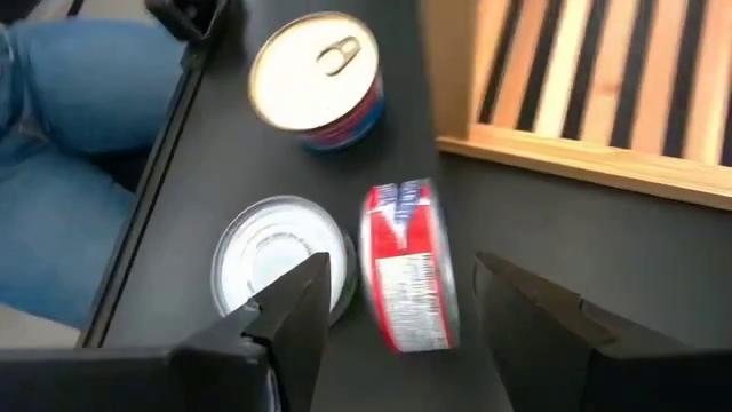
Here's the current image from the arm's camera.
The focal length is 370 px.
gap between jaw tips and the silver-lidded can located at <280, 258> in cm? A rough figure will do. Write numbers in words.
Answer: thirteen centimetres
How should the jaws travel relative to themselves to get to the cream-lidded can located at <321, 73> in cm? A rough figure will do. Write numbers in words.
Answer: four centimetres left, five centimetres up, fifteen centimetres forward
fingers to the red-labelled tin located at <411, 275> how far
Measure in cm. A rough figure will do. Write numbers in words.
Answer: four centimetres
